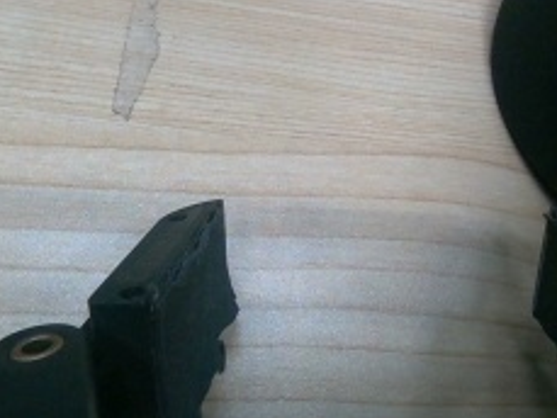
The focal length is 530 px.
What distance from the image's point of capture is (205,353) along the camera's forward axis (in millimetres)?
82

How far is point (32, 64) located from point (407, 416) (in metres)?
0.121

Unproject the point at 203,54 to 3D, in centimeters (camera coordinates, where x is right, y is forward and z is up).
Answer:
(-1.9, 14.5, 4.1)

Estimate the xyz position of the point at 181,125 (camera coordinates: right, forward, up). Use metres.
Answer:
(-0.023, 0.132, 0.020)

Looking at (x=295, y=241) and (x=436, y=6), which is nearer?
(x=295, y=241)

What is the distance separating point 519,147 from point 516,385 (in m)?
0.064

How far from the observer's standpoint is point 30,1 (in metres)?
0.151

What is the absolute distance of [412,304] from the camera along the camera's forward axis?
112 millimetres

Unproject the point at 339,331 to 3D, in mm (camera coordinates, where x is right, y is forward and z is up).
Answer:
(13, 108, -25)

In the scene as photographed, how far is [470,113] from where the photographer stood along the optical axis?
0.465 feet

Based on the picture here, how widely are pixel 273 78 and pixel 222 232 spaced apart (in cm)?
6.4

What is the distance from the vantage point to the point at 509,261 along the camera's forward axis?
119mm

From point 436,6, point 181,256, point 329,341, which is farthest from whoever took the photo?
point 436,6

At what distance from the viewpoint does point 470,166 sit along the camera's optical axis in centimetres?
13.2

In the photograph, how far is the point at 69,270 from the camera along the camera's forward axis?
0.111 m

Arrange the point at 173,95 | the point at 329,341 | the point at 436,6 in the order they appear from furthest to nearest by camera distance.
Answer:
the point at 436,6
the point at 173,95
the point at 329,341

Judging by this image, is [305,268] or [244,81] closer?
[305,268]

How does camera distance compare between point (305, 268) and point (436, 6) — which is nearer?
point (305, 268)

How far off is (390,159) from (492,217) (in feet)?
0.095

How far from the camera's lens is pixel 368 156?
0.131 meters

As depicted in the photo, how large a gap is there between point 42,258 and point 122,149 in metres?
0.031

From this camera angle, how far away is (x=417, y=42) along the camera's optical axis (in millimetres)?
154
